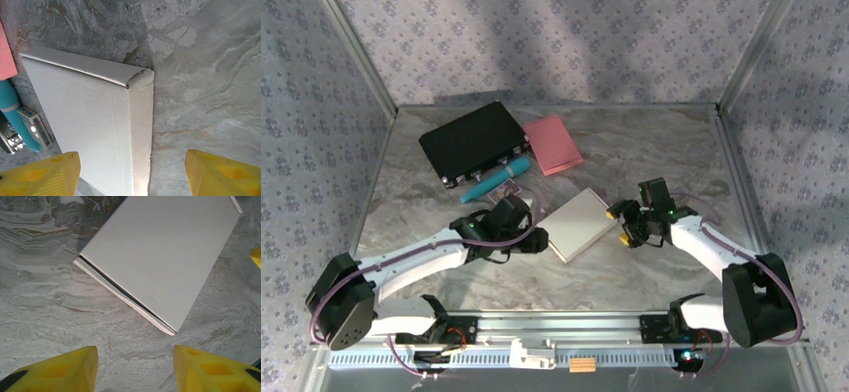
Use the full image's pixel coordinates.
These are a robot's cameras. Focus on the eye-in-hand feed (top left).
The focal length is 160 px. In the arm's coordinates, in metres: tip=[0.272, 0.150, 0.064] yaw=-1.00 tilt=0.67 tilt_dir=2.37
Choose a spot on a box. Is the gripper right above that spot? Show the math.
Box: at (81, 130)
Spot straight below the gripper: (170, 113)
Offset right in the image: about -0.077 m
Offset up in the image: about -0.035 m
Image right, in the arm's axes = (cos(yaw), sin(yaw)) = (cos(-1.00), sin(-1.00)) = (0.540, -0.841)
Image up, in the arm's axes = (-sin(yaw), cos(yaw)) = (0.841, 0.540)
Move = offset right * image right + offset up * image up = -0.077 * (0.540, -0.841) + (-0.035) * (0.841, 0.540) = (-0.071, 0.046) m
New position = tip + move = (0.272, 0.150) + (-0.071, 0.046) = (0.201, 0.196) m
Length of the move = sqrt((-0.071)^2 + 0.046^2) = 0.085 m
Lined up (within 0.02 m)? 0.085 >= 0.02, so no
